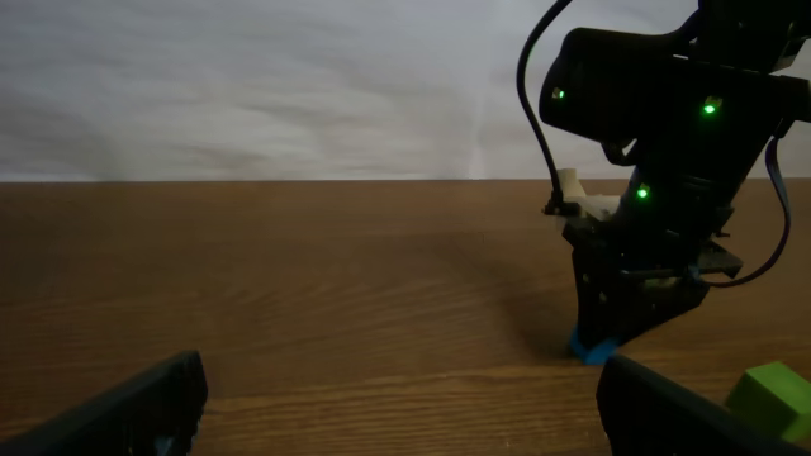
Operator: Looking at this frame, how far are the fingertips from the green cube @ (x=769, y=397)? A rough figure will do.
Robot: Around 24 cm.
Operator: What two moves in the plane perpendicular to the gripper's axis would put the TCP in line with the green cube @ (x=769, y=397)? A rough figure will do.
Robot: Right 19 cm; down 10 cm.
